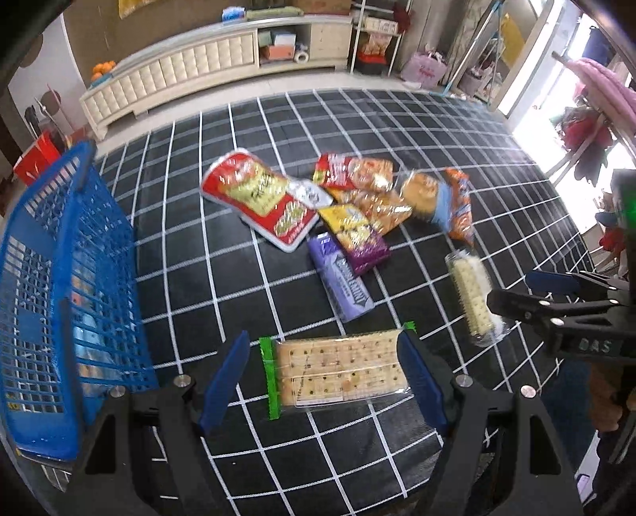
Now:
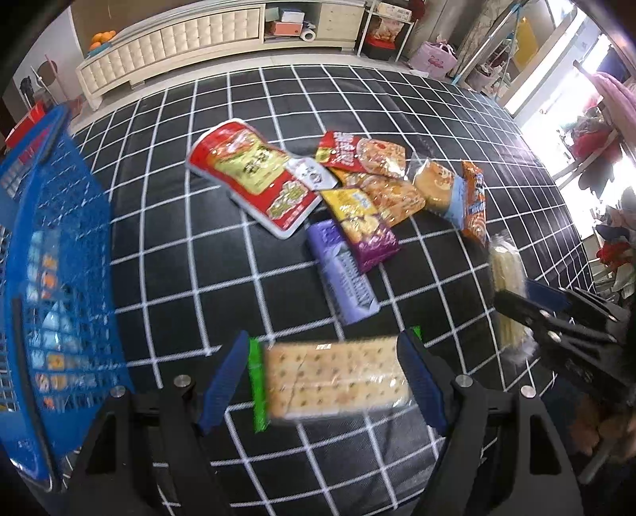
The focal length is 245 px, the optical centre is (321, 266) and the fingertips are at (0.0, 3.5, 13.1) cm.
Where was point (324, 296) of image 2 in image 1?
[327, 298]
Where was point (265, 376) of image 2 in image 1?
[277, 369]
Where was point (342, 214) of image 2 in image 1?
[337, 227]
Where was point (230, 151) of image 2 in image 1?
[238, 179]
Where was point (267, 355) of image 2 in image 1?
[278, 351]
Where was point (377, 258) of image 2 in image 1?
[370, 263]
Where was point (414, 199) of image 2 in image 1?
[401, 209]
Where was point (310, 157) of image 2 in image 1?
[308, 180]
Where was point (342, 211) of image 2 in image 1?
[336, 224]
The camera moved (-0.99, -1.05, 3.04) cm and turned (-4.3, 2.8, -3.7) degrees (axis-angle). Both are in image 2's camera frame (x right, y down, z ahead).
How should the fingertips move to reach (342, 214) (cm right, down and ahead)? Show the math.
In image 1: (337, 227)
Lens distortion: small
Corrected for the turn = (337, 227) rotated by (4.3, -2.8, 3.7) degrees = (328, 209)
Parallax in x = 328 - 342 = -14 px
Pixels from centre = 328 - 321 = 7 px
Depth = (focal length · move right - pixels from centre · move ahead) / parallax = (245 · (-0.99) - 7 · 3.04) / (-14) = (-242.55 - 21.28) / (-14) = -263.83 / (-14) = 18.8 cm
Right of the camera = (x - centre x) · depth / focal length = (342 - 321) · 18.8 / 245 = 1.6 cm
Down from the camera = (y - centre y) · depth / focal length = (214 - 266) · 18.8 / 245 = -4.0 cm
Offset = (right, down, depth) - fingertips = (1.6, -4.0, 18.8) - (0.0, 3.5, 13.1) = (1.6, -7.5, 5.7) cm
Between the fingers? no
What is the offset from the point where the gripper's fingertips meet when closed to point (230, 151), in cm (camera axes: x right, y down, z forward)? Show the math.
In image 1: (238, 179)
Lens distortion: too large to triangulate
Depth by eye ≈ 19.8 cm
Right of the camera ≈ -8.5 cm
Down from the camera ≈ -10.7 cm
Offset = (right, down, depth) - fingertips = (-8.5, -10.7, 19.8) - (0.0, 3.5, 13.1) = (-8.5, -14.2, 6.7) cm
Between the fingers? no
